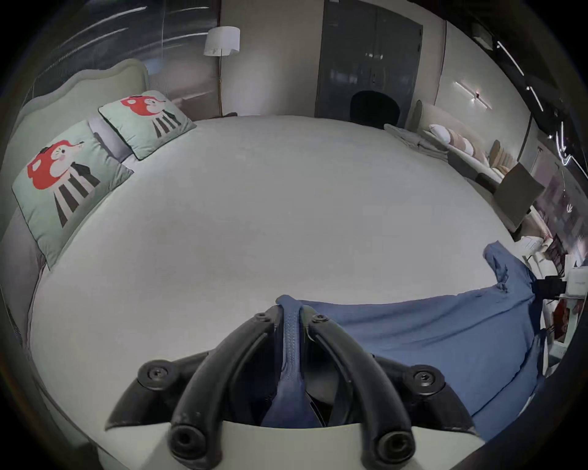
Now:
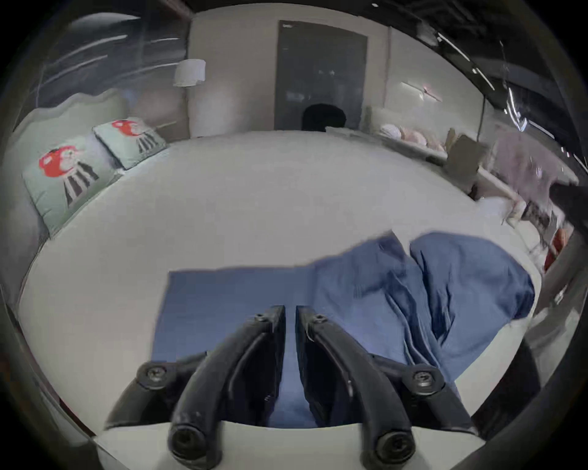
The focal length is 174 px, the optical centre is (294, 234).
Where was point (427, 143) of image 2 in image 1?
[474, 152]
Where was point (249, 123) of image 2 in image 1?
[289, 101]
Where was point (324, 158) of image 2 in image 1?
[413, 199]
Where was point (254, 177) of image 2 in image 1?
[341, 251]
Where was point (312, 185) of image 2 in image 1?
[422, 287]
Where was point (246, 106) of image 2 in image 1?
[286, 82]
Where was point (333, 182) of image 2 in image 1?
[440, 274]
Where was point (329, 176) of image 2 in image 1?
[434, 257]
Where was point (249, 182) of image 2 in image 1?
[337, 270]
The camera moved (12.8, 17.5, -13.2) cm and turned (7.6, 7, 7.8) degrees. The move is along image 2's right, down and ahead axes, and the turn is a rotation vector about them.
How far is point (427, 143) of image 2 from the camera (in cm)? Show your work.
Match in image 1: (474, 152)
Lens distortion: too large to triangulate
Depth ≈ 218.6 cm
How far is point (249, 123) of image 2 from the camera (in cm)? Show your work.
Match in image 1: (289, 101)
Lens distortion: too large to triangulate
Depth ≈ 229.4 cm
